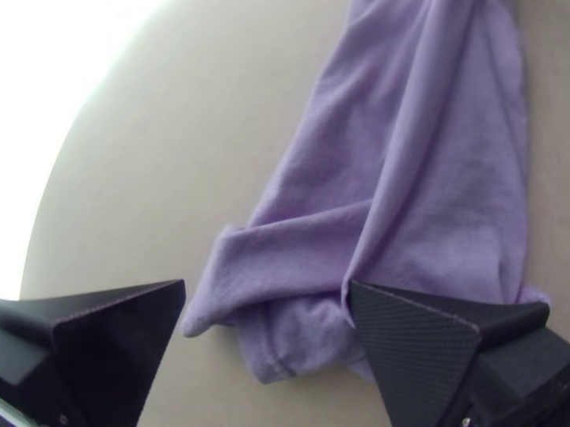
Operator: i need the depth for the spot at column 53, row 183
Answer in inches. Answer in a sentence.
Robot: It's about 9.8 inches away.
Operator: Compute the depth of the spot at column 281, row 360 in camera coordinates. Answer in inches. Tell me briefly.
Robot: Looks like 5.0 inches.
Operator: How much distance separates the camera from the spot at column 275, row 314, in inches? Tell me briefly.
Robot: Depth: 5.3 inches.
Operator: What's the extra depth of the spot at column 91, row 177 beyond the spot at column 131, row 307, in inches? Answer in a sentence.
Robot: It's 6.4 inches farther away.
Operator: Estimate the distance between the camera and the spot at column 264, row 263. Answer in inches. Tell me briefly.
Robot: Maybe 5.3 inches.
